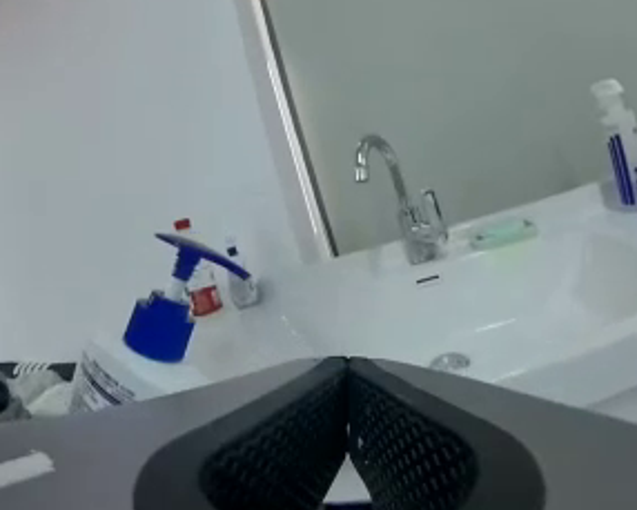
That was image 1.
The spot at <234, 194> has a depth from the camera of 81.0 cm.
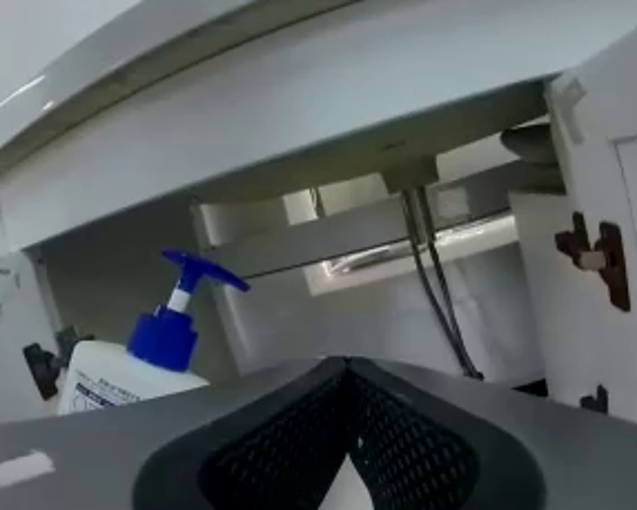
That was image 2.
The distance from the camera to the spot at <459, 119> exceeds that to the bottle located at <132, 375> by 11.6 cm.
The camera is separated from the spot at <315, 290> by 73.5 cm.
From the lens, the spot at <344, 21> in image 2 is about 19.6 cm away.
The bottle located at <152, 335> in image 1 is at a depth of 14.5 cm.
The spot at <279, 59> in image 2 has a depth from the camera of 21.1 cm.
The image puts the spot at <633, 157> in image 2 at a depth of 13.1 cm.
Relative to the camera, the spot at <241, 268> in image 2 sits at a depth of 72.0 cm.
